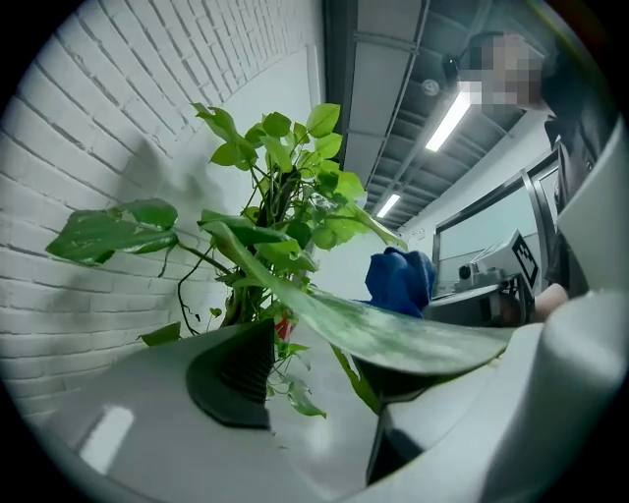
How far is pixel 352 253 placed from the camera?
410.5 centimetres

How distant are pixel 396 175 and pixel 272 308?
10.626 feet

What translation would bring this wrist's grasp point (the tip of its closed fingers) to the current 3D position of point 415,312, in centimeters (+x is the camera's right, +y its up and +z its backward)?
(6.5, 0.7, 2.0)

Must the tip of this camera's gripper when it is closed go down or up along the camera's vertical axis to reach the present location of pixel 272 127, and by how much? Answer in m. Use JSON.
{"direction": "up", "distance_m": 0.436}

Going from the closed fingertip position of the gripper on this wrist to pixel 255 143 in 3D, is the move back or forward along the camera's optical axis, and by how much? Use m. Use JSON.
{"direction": "forward", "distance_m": 0.285}

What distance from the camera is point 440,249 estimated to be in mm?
2482

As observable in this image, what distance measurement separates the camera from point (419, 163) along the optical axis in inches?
81.81

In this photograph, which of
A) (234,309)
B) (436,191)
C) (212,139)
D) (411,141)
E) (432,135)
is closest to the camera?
(234,309)

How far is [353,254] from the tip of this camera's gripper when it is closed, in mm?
4136

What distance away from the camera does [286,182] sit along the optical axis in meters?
0.477

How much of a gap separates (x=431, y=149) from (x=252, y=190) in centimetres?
245.7

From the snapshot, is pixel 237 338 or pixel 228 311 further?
pixel 228 311

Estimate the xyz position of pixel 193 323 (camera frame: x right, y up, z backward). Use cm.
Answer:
(-58.8, -36.5, -56.1)

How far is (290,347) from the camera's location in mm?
436

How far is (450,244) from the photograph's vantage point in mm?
2193

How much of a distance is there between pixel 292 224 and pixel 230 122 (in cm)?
26.4

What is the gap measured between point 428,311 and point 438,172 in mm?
3371

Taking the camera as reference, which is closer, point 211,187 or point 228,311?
point 228,311

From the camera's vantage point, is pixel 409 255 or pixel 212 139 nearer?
pixel 409 255

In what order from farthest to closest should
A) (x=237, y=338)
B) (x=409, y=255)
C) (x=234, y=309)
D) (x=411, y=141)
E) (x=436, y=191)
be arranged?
1. (x=436, y=191)
2. (x=411, y=141)
3. (x=234, y=309)
4. (x=409, y=255)
5. (x=237, y=338)

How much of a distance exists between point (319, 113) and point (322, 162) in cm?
19.6

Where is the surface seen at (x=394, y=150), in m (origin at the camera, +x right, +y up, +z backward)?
(1.429, 1.745, -2.140)

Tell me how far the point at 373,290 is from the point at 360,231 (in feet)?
1.285

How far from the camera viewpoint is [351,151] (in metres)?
2.125

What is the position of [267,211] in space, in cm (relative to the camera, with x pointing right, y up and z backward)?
(-13.8, 11.4, -43.0)

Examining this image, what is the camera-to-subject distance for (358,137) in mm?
1804

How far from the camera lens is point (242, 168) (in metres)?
0.518
